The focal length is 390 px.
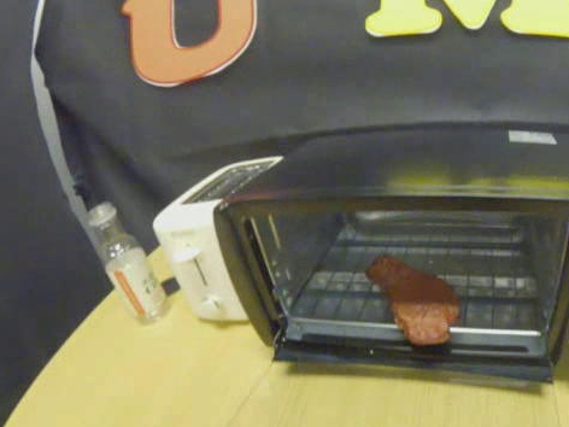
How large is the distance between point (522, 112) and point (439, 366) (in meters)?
0.461

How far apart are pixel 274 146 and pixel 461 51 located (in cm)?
35.0

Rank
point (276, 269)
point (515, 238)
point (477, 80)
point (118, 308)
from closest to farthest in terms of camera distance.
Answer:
point (276, 269), point (515, 238), point (477, 80), point (118, 308)

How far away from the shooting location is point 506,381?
27.7 centimetres

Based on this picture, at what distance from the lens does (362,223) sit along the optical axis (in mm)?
538

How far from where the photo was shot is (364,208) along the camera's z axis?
268 mm

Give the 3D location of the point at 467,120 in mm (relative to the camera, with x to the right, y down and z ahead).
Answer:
(265, -179, 542)

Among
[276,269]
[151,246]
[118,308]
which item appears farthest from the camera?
[151,246]

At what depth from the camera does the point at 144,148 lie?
2.460 feet

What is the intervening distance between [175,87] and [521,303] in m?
0.697

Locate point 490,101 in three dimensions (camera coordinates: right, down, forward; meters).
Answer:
(0.293, -0.214, 0.520)

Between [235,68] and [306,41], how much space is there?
131 millimetres

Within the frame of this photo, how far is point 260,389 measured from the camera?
0.358m

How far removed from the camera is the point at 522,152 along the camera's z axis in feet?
1.015

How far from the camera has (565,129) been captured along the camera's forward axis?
1.567 feet

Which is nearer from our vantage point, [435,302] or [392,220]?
[435,302]

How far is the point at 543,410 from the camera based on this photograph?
23.0 cm

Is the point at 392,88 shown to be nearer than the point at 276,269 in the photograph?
No

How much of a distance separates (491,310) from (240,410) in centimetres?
27.4

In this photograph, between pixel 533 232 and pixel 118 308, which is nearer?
pixel 533 232

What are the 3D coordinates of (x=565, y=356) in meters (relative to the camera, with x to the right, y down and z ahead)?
(0.229, 0.130, 0.237)

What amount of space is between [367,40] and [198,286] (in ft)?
1.573

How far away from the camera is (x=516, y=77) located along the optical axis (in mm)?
490
